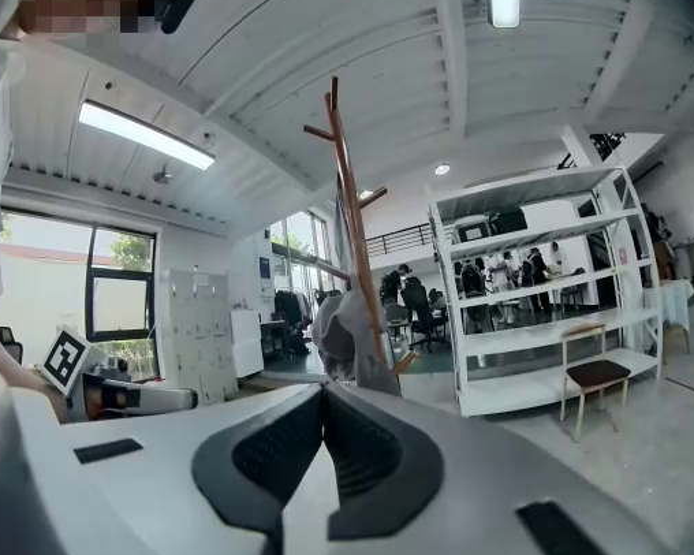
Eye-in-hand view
**Question:** From where this photo was taken, how far away is the spot at [230, 256]? (in centimetres) Digits only.
**Answer:** 356

**Question:** How far off is the spot at [157, 144] from whoever took this picture? (in centimetres) Digits only.
**Answer:** 113

**Question:** Distance between the spot at [157, 144] and the spot at [230, 286] please
(in centimetres) Digits only.
**Answer:** 275

**Question:** From the spot at [217, 170], how far is the spot at [269, 126]? (in centimetres) Digits only.
**Answer:** 92

